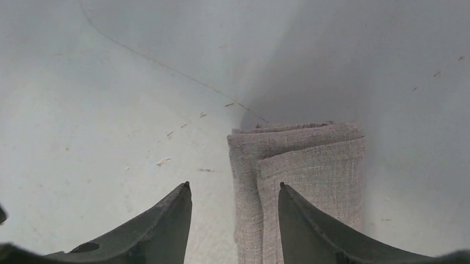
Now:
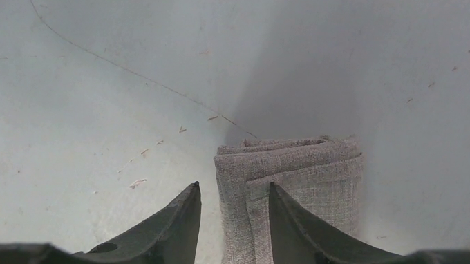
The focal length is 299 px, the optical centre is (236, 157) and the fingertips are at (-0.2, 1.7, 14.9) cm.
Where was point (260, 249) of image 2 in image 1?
[268, 223]
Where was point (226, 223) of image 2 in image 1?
[237, 197]
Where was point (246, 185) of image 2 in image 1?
[257, 163]
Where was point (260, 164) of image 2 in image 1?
[268, 142]
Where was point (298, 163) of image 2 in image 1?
[303, 143]
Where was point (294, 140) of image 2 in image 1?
[301, 124]
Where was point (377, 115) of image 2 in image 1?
[381, 102]
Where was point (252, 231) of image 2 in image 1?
[261, 206]
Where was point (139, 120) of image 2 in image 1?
[166, 106]
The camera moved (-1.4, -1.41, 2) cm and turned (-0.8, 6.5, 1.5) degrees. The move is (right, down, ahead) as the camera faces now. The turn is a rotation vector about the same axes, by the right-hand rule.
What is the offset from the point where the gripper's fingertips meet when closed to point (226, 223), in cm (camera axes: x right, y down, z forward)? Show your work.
Match in image 1: (237, 197)
Lens distortion: small
With the camera's turn undone = (237, 197) rotated by (0.8, -6.5, -1.5) degrees = (204, 193)
Shift in y = 193 − 223 = -30 px
Pixels from centre = 193 − 157 = 36 px
Depth = (focal length × move down − pixels from centre × move ahead) ÷ shift = (299 × (-1.41) − 36 × 2) ÷ (-30) = (-421.59 − 72) ÷ (-30) = -493.59 ÷ (-30) = 16.5 cm
Right of the camera = (x − centre x) × depth ÷ focal length = (226 − 236) × 16.5 ÷ 299 = -0.6 cm
Down from the camera = (y − centre y) × depth ÷ focal length = (223 − 157) × 16.5 ÷ 299 = 3.6 cm
From the fingertips = (right, down, depth) − fingertips = (-0.6, 3.6, 16.5) − (-0.2, 1.7, 14.9) = (-0.4, 1.9, 1.6) cm
Between the fingers? no
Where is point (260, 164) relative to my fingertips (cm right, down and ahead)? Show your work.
Match in image 1: (268, 142)
Lens distortion: small
With the camera's turn undone = (268, 142) rotated by (0.8, -6.5, -1.5) degrees = (234, 138)
Shift in x = 234 − 260 = -26 px
Pixels from centre = 234 − 236 = -2 px
Depth = (focal length × move right − pixels from centre × move ahead) ÷ shift = (299 × (-1.4) − (-2) × 2) ÷ (-26) = (-418.6 − (-4)) ÷ (-26) = -414.6 ÷ (-26) = 15.9 cm
Right of the camera = (x − centre x) × depth ÷ focal length = (260 − 236) × 15.9 ÷ 299 = 1.3 cm
Down from the camera = (y − centre y) × depth ÷ focal length = (164 − 157) × 15.9 ÷ 299 = 0.4 cm
From the fingertips = (right, down, depth) − fingertips = (1.3, 0.4, 15.9) − (-0.2, 1.7, 14.9) = (1.5, -1.3, 1.0) cm
Between the fingers? no
